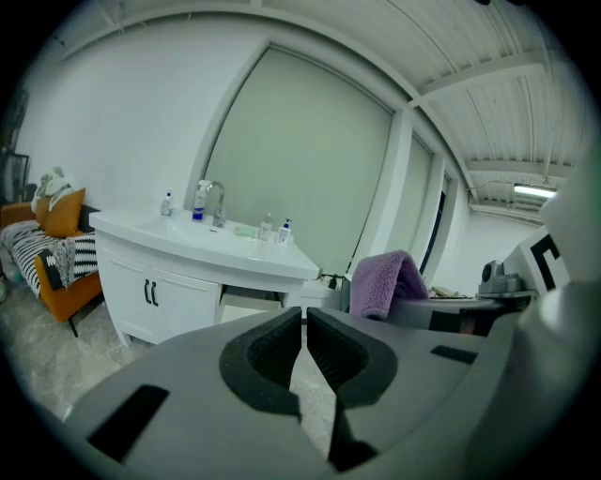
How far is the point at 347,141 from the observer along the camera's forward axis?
1.162 meters

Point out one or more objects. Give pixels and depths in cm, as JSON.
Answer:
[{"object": "cloth", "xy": [386, 280], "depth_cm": 8.4}, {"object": "vanity", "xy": [187, 271], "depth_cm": 43.1}]

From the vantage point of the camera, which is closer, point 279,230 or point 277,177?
point 279,230

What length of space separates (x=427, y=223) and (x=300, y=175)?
190.4 cm

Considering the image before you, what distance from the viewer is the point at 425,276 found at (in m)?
2.143

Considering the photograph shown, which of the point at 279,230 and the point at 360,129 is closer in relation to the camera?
the point at 279,230

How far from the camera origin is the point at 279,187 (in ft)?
3.558

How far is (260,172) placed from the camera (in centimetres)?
101.0

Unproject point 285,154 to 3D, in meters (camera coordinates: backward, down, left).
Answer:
(-1.030, -0.671, 0.140)

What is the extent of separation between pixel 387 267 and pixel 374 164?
63.90 inches

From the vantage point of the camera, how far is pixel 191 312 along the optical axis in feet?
1.523

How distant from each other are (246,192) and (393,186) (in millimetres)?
1386

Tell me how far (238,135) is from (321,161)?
70.4 cm

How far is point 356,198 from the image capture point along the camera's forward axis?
1341 mm

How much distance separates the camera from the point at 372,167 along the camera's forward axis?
4.313 ft

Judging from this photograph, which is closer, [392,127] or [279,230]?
[279,230]

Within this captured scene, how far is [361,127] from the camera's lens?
45.91 inches

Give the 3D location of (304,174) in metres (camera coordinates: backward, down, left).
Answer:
(-1.122, -0.529, -0.018)
